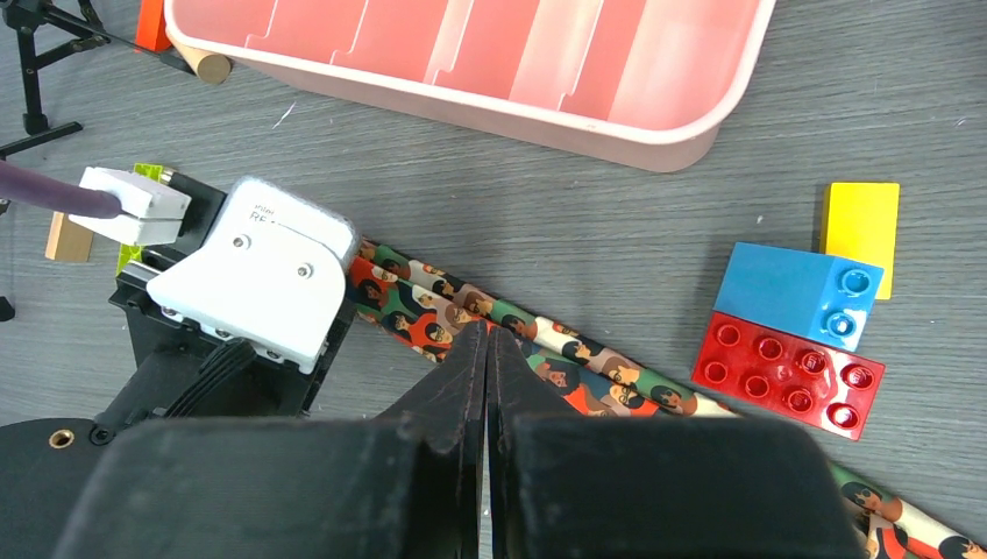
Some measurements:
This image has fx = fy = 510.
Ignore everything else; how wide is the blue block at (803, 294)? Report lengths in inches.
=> ~1.2 in.
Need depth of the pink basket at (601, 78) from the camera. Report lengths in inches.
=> ~10.0 in.
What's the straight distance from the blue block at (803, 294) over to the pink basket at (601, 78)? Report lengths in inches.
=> ~5.5 in.
